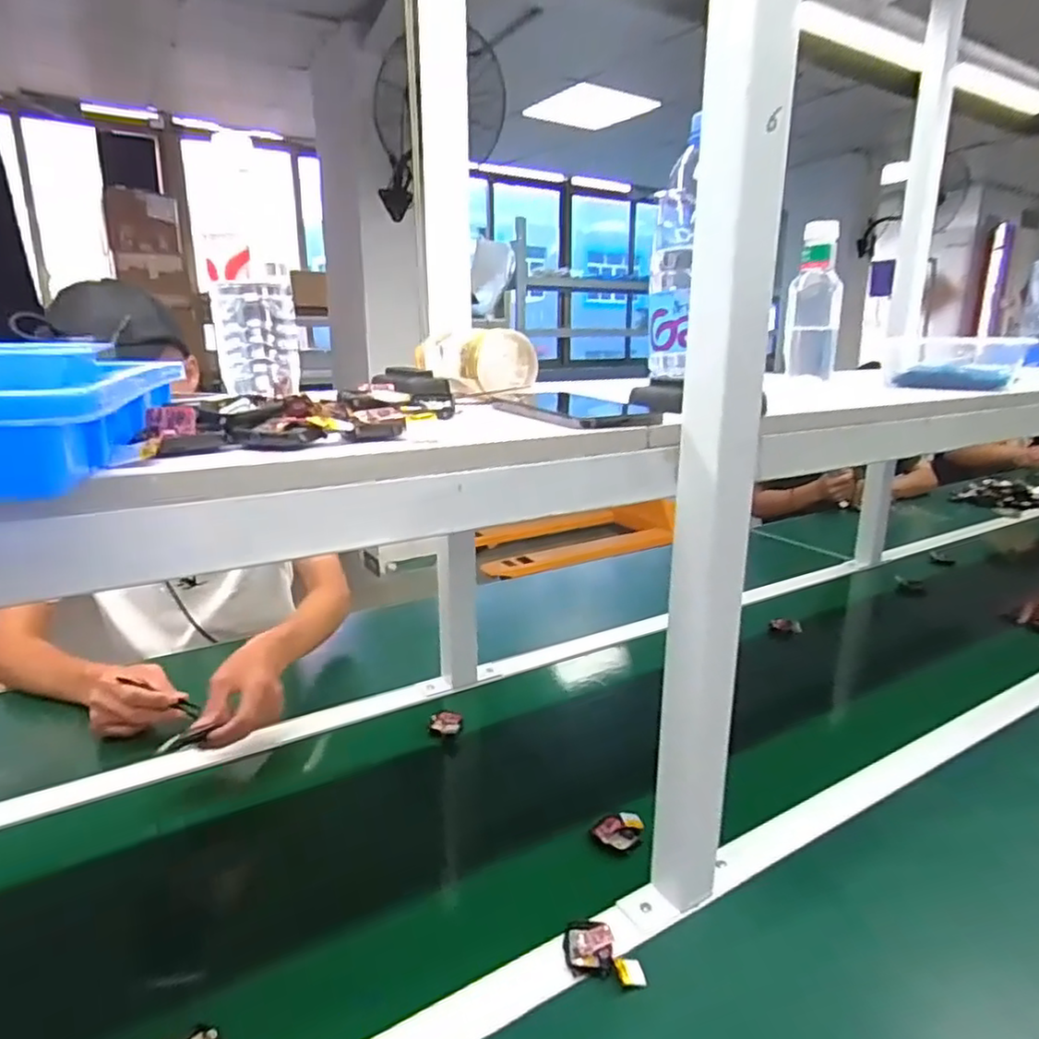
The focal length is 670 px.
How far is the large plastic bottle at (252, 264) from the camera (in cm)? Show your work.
Opposite edges: (236, 135), (262, 395)
Actual span: about 23.4 cm
Apparent span = sqrt((262 - 236)^2 + (395 - 135)^2) = 261 px
Depth = focal length * actual span / apparent span = 670 * 23.4 / 261 = 60.1 cm
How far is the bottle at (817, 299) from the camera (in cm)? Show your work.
Opposite edges: (823, 220), (807, 376)
Actual span: about 20.8 cm
Apparent span = sqrt((823 - 807)^2 + (376 - 220)^2) = 157 px
Depth = focal length * actual span / apparent span = 670 * 20.8 / 157 = 88.8 cm
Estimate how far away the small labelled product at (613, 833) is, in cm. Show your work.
Opposite edges: (589, 832), (643, 832)
Actual span: about 5.4 cm
Apparent span = 643 - 589 = 54 px
Depth = focal length * actual span / apparent span = 670 * 5.4 / 54 = 67.0 cm
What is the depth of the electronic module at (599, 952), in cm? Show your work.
Opposite edges: (562, 947), (643, 970)
Actual span: about 6.7 cm
Apparent span = sqrt((643 - 562)^2 + (970 - 947)^2) = 84 px
Depth = focal length * actual span / apparent span = 670 * 6.7 / 84 = 53.4 cm
